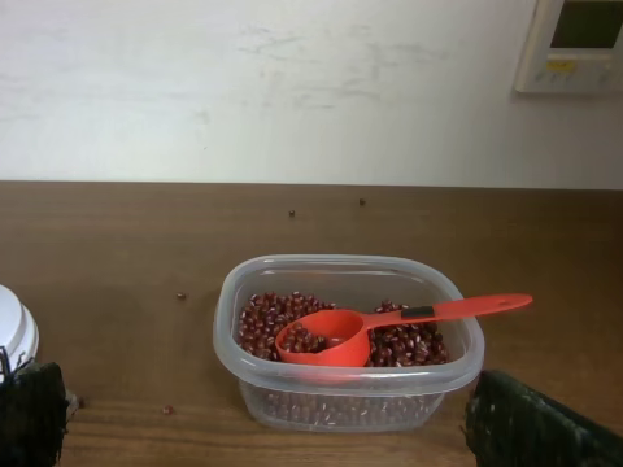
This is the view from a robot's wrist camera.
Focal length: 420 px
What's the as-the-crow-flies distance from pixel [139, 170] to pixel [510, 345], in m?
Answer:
Around 0.510 metres, point to point.
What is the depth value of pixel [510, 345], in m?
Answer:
Roughly 0.361 metres from the viewpoint.
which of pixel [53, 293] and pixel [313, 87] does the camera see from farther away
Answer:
Pixel [313, 87] is the more distant one.
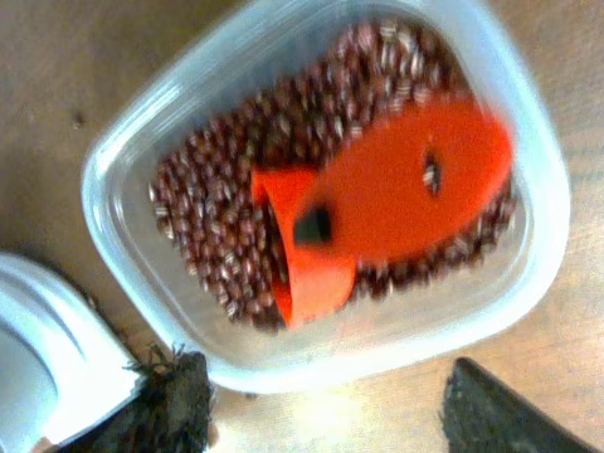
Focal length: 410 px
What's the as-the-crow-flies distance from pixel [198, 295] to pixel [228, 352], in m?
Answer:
Around 0.029 metres, point to point.
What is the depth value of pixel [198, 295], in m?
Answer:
Roughly 0.187 metres from the viewpoint.
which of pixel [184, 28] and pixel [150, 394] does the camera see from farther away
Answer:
Pixel [184, 28] is the more distant one.
